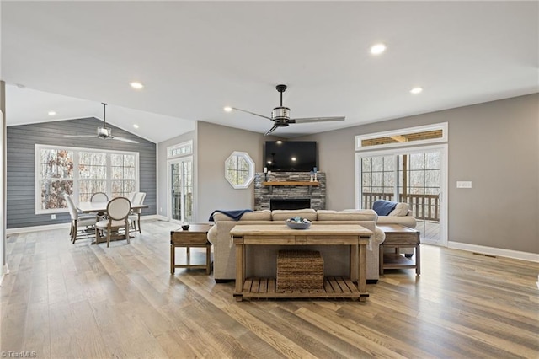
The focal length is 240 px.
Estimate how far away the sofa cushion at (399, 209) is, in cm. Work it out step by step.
Edges: (387, 215), (409, 205)
Real span ≈ 40.7 cm
Apparent span = √((409 − 387)² + (215 − 205)²) = 24 px
Depth = focal length × real span ÷ apparent span = 240 × 40.7 ÷ 24 = 407.0 cm
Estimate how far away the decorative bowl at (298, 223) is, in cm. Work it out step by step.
Edges: (286, 222), (311, 223)
Real span ≈ 28.6 cm
Apparent span = √((311 − 286)² + (223 − 222)²) = 25 px
Depth = focal length × real span ÷ apparent span = 240 × 28.6 ÷ 25 = 274.6 cm
